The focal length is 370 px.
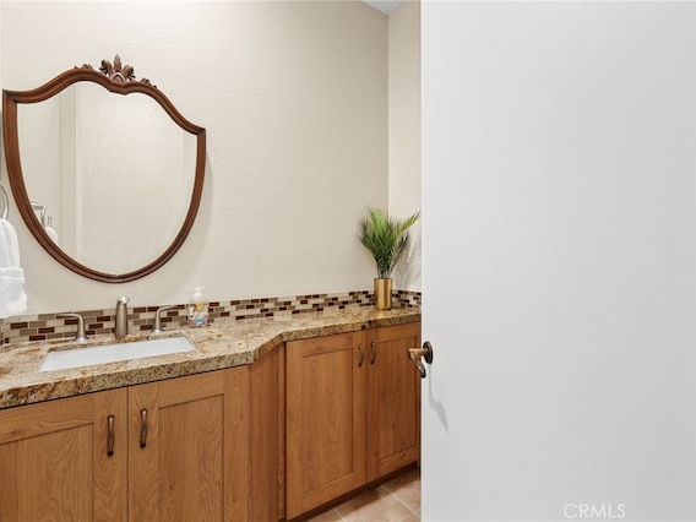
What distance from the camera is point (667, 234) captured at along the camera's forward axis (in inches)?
21.1

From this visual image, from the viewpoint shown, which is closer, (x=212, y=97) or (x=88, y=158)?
(x=88, y=158)

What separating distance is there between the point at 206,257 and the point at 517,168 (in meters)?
1.57

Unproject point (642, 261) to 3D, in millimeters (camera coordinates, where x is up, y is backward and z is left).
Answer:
(-1, -566, -439)

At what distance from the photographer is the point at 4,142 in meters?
1.40

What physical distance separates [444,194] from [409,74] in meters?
1.91

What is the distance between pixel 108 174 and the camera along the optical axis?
1617 millimetres

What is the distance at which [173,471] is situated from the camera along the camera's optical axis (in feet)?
4.02

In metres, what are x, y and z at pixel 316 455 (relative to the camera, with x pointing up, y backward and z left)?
(-0.93, -1.75, 0.15)

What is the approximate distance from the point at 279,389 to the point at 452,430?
3.08ft

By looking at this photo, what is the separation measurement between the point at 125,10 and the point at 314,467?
2326mm

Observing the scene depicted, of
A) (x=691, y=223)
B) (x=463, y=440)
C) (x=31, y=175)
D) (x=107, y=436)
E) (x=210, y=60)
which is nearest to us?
(x=691, y=223)

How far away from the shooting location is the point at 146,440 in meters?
1.18

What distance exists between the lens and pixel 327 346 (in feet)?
5.86

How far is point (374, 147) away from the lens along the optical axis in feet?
8.42

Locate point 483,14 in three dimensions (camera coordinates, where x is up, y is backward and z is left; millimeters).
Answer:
(546, -823, -298)

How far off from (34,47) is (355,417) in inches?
86.7

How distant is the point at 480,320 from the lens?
834mm

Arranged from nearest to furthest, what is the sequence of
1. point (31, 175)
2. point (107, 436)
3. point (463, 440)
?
1. point (463, 440)
2. point (107, 436)
3. point (31, 175)

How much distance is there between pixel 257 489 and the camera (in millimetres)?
1480

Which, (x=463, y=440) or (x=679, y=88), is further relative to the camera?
(x=463, y=440)

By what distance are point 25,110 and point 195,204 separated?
2.43 ft
